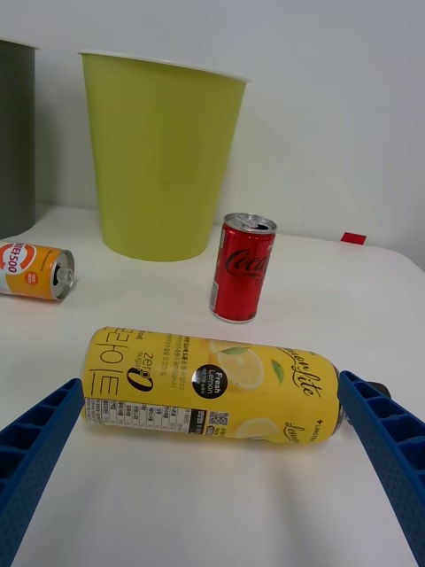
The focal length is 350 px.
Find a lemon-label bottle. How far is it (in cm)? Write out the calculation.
Location: (213, 390)
Edges: (208, 435), (218, 341)
Size in pixels = √((218 − 208)² + (435 − 341)²) = 95 px
Real size ≈ 6.0 cm
Distance from the camera = focal length × real size ÷ size in pixels = 350 × 6.0 ÷ 95 = 22.1 cm
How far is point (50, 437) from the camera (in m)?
0.100
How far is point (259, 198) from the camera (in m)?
0.603
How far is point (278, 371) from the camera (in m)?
0.219
